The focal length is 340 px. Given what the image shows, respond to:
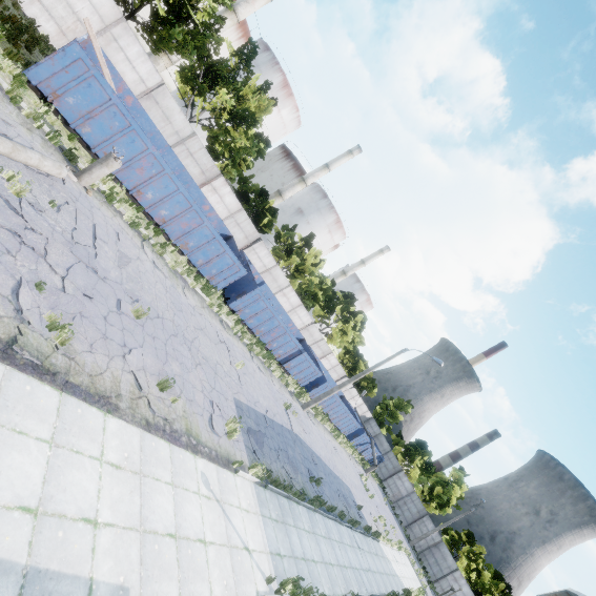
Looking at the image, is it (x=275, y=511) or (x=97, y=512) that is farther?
(x=275, y=511)

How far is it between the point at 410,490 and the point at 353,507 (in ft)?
90.9

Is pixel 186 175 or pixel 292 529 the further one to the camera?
pixel 186 175

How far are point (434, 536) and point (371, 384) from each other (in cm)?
2007

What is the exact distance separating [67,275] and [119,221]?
5263mm

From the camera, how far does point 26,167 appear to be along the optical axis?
28.6 ft

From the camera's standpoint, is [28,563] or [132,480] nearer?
[28,563]

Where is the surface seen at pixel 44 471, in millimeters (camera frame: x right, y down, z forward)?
(-3742, 2556, 4987)

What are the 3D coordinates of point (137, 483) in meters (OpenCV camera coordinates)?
(-3.10, 3.56, 6.52)

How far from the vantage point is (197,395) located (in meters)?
10.7

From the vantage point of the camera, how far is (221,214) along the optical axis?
23.9 metres

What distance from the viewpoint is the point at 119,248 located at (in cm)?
1120

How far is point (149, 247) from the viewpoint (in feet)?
45.2

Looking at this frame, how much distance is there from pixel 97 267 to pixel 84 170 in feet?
13.4

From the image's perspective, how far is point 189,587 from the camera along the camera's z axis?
250 inches

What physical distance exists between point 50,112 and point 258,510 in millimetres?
15262

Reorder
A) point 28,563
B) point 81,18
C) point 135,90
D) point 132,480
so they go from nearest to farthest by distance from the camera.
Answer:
point 28,563, point 132,480, point 81,18, point 135,90

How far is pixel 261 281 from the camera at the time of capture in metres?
25.4

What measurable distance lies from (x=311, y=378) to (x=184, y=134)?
2004cm

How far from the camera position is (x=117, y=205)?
12773 millimetres

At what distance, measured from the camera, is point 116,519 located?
18.6 ft

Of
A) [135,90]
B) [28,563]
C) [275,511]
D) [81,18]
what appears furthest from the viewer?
[135,90]

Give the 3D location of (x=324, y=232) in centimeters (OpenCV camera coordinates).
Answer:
(503, -1261, 6468)
